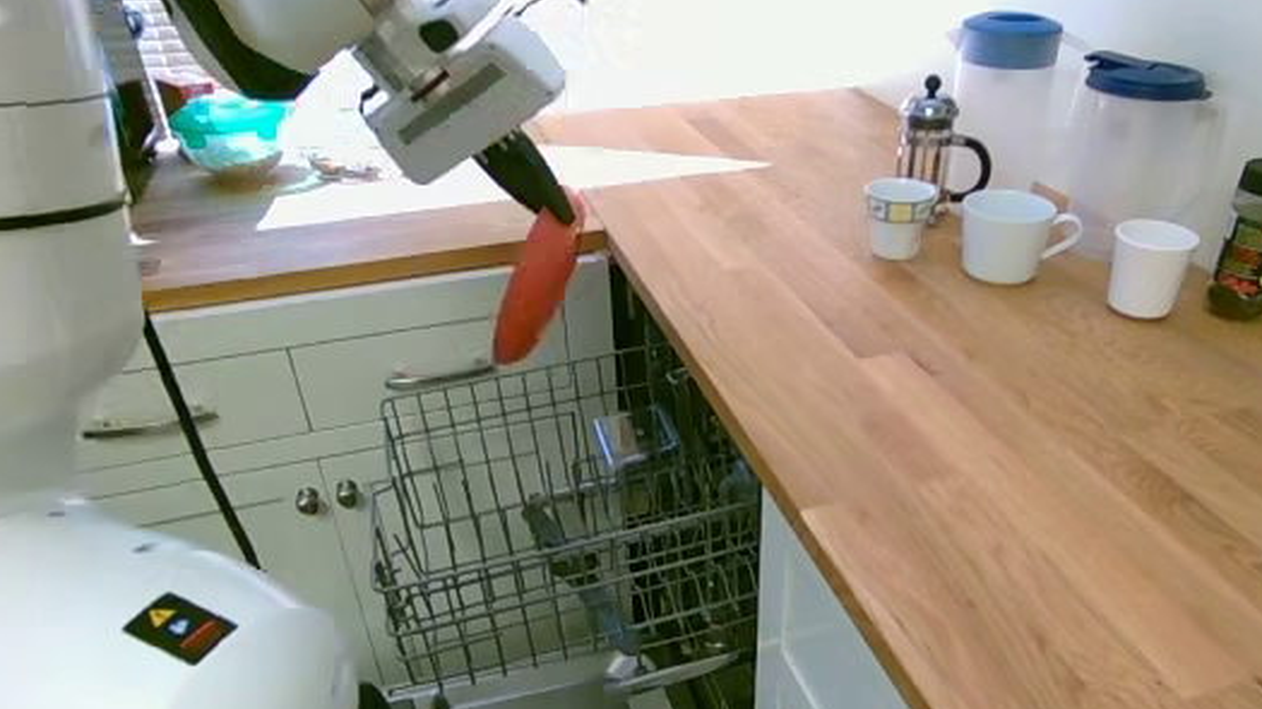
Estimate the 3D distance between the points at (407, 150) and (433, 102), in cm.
6.6
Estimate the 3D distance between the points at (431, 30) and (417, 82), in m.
0.057
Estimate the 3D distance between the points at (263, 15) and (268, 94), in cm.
5.5
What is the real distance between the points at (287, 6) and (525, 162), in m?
0.240
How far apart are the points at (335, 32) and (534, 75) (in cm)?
15.4
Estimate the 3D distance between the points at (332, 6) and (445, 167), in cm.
21.3
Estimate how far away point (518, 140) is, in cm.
82.9
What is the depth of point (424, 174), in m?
0.867
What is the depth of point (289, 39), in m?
0.645
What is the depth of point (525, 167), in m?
0.837
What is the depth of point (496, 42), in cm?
73.8
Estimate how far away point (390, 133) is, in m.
0.843
